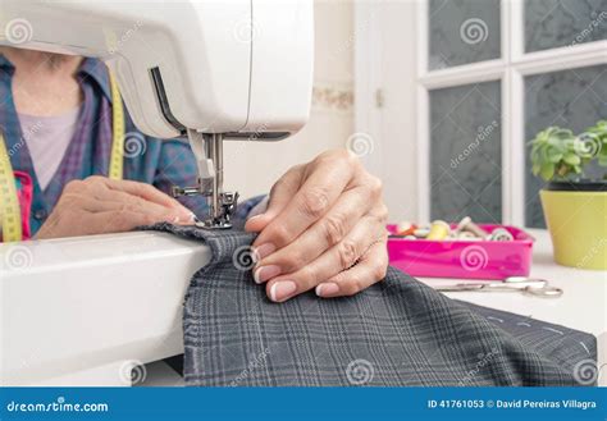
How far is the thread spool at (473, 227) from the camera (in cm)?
110.0
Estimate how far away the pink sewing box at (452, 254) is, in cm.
92.5
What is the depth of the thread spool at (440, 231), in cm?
104.3
